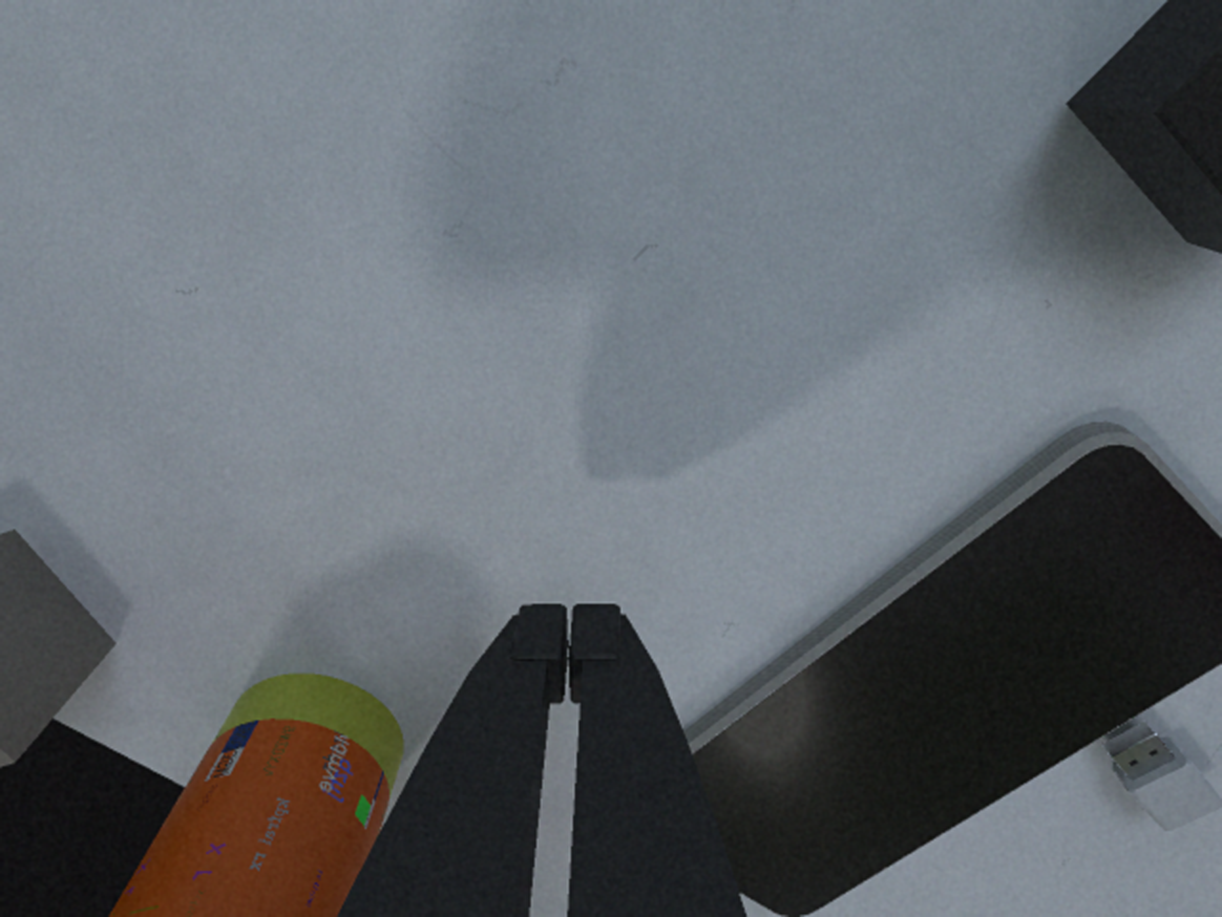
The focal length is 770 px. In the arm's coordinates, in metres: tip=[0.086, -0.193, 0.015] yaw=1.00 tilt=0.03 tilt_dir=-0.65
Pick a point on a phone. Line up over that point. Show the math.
Phone: pixel (967, 669)
Where the gripper would land: (579, 514)
Gap right in the image ≈ 0.090 m
Gap up in the image ≈ -0.038 m
Image right, in the arm's axes = (cos(yaw), sin(yaw)) = (cos(1.00), sin(1.00)) = (0.540, 0.841)
Image up, in the arm's axes = (-sin(yaw), cos(yaw)) = (-0.841, 0.540)
Move = gap right · image right + gap up · image up = 0.090 · (0.540, 0.841) + (-0.038) · (-0.841, 0.540) = (0.081, 0.055) m
Goal = tip + move = (0.086, -0.193) + (0.081, 0.055) = (0.167, -0.138) m
Distance to move = √(0.081² + 0.055²) = 0.098 m
Lined up already (within 0.02 m)? 0.098 ≥ 0.02, so no
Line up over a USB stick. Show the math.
USB stick: pixel (1161, 778)
Where the gripper would land: (579, 514)
Gap right in the image ≈ 0.145 m
Gap up in the image ≈ -0.074 m
Image right, in the arm's axes = (cos(yaw), sin(yaw)) = (cos(1.00), sin(1.00)) = (0.540, 0.841)
Image up, in the arm's axes = (-sin(yaw), cos(yaw)) = (-0.841, 0.540)
Move = gap right · image right + gap up · image up = 0.145 · (0.540, 0.841) + (-0.074) · (-0.841, 0.540) = (0.141, 0.082) m
Goal = tip + move = (0.086, -0.193) + (0.141, 0.082) = (0.227, -0.111) m
Distance to move = √(0.141² + 0.082²) = 0.163 m
Lined up already (within 0.02 m)? 0.163 ≥ 0.02, so no
